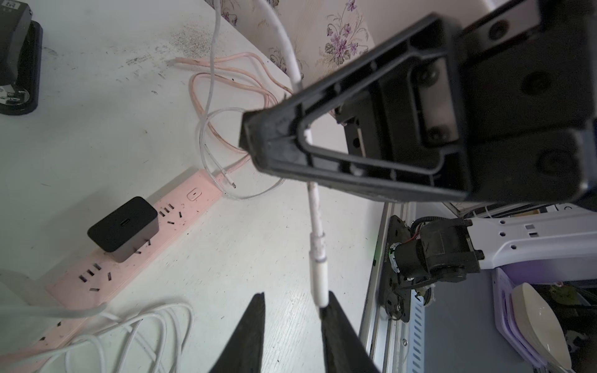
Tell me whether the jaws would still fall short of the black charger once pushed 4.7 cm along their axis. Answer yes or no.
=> Yes
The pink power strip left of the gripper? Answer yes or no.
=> Yes
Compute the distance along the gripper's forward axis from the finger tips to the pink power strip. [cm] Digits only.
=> 7.8
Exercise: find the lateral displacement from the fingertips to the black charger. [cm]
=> left by 15.1
